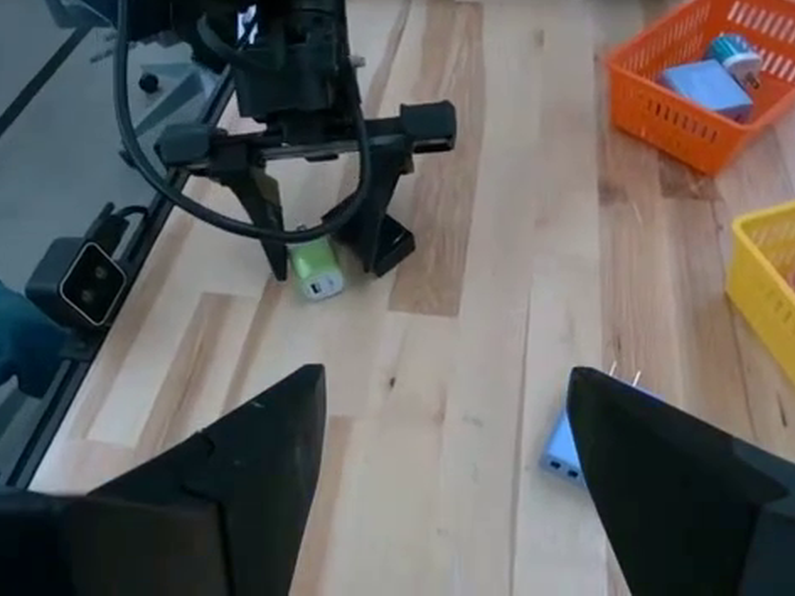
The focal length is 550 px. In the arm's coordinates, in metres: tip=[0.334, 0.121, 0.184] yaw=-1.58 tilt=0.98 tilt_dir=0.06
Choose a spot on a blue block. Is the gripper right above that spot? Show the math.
Blue block: pixel (701, 81)
Going straight down, the gripper lands at: (457, 563)
Gap right in the image: about 0.199 m
Gap up in the image: about 0.315 m
Image right, in the arm's axes = (cos(yaw), sin(yaw)) = (cos(-1.58), sin(-1.58)) = (-0.009, -1.000)
Image up, in the arm's axes = (-sin(yaw), cos(yaw)) = (1.000, -0.009)
Move = gap right * image right + gap up * image up = 0.199 * (-0.009, -1.000) + 0.315 * (1.000, -0.009) = (0.313, -0.202) m
Target = tip + move = (0.334, 0.121) + (0.313, -0.202) = (0.647, -0.081) m
Distance to move = sqrt(0.313^2 + (-0.202)^2) = 0.373 m
Lined up (within 0.02 m)? 0.373 >= 0.02, so no
